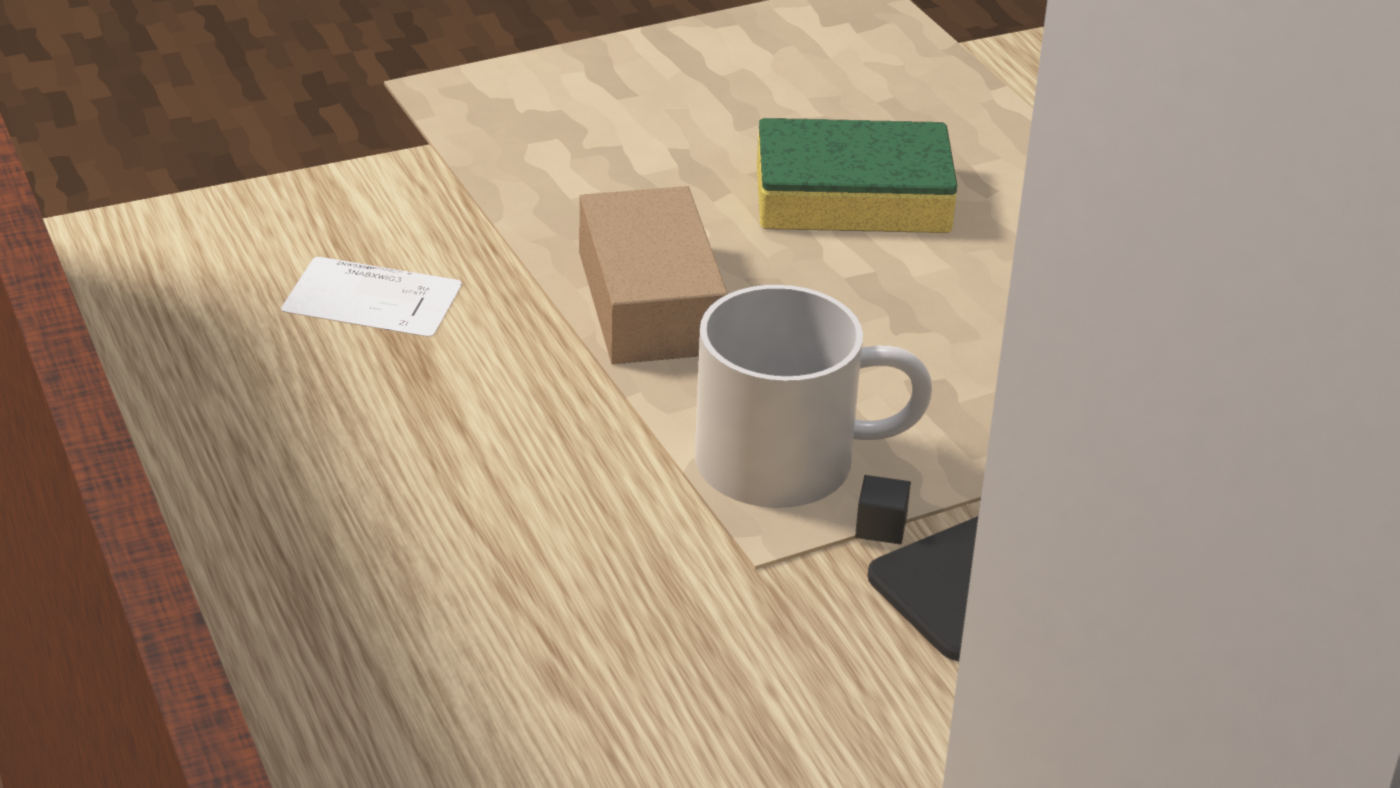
Depth to the mug at [788, 416], please. (in cm) Roughly is fine. Say it as you would aloud.
one hundred eighteen centimetres
Depth to the box at [648, 271], please. (in cm) Roughly is fine. Say it as you would aloud.
one hundred thirty centimetres
Depth to the card at [372, 296], please. (in cm) Roughly is fine. Say it as you would aloud.
one hundred thirty-five centimetres
Depth to the point at [667, 258], please. (in cm) Roughly is fine. Say it as you would aloud.
one hundred thirty-one centimetres
Depth to the point at [822, 286], please. (in cm) Roughly is fine. Say it as you would aloud.
one hundred thirty-seven centimetres
Depth to the sponge at [855, 175], please. (in cm) Roughly is fine. Say it as you would aloud.
one hundred forty centimetres
Determine whether the point at [114, 359] or the point at [117, 137] is closer to the camera.
the point at [114, 359]
Please tell me the depth of the point at [199, 120] as seen from the camera. (in cm) Roughly is fine. Say it as you would aloud.
two hundred seventy centimetres
